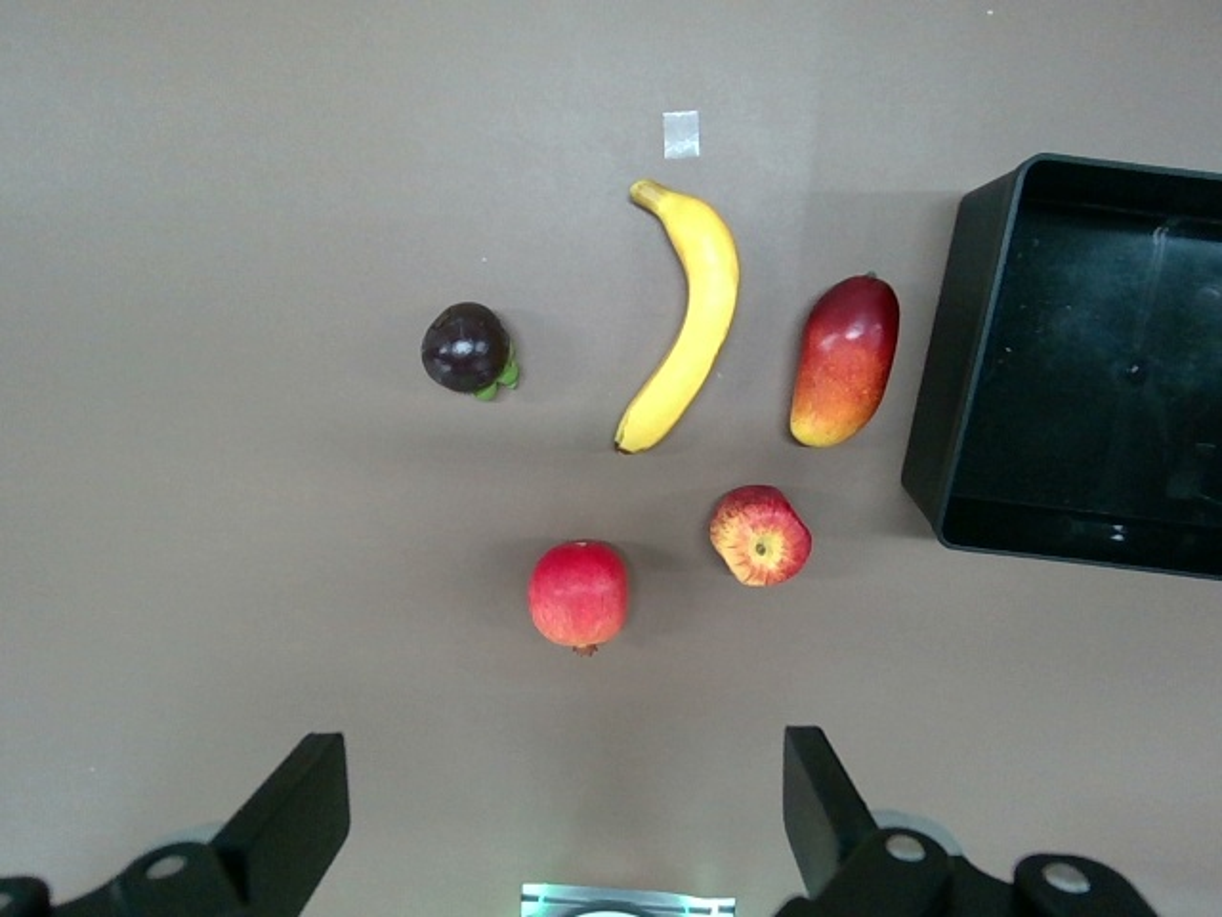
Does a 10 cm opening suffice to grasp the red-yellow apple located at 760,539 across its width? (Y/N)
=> Y
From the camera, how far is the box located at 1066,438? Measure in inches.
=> Approx. 21.7 in
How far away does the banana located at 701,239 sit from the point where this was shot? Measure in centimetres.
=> Approx. 49.4 cm
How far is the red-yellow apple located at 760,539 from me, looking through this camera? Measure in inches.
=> Approx. 20.3 in
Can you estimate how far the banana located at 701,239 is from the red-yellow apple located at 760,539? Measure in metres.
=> Approx. 0.208 m
